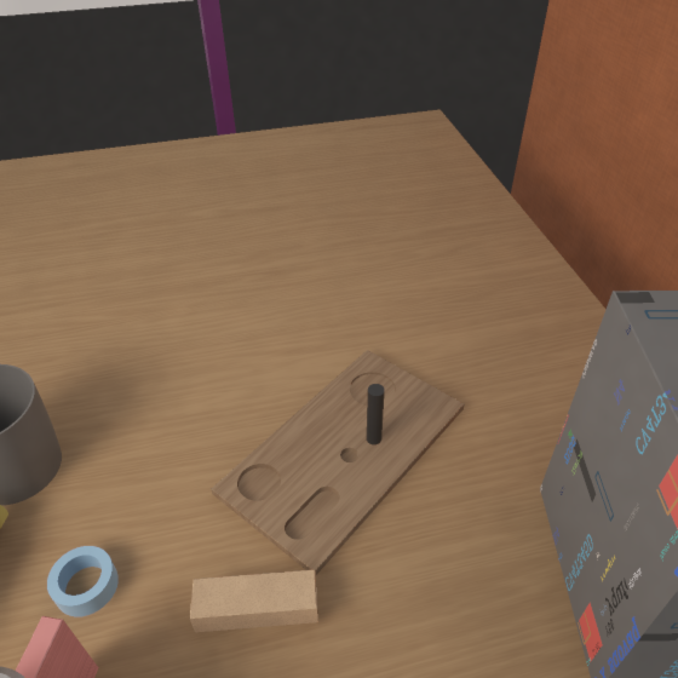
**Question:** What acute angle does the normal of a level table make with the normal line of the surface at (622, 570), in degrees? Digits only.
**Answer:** 90

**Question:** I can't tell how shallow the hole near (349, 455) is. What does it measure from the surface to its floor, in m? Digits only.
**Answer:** 0.006

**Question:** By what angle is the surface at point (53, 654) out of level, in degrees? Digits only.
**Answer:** 89

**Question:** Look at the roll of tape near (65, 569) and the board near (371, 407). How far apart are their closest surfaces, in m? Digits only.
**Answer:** 0.095

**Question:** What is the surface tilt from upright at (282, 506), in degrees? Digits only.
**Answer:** 90

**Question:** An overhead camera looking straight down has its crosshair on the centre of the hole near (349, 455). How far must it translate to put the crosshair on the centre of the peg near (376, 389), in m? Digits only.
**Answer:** 0.029

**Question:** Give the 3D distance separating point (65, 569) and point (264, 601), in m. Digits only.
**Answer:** 0.160

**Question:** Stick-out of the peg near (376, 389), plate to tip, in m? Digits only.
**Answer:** 0.067

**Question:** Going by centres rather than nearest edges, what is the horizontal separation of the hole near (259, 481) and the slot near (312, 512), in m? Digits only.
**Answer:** 0.056

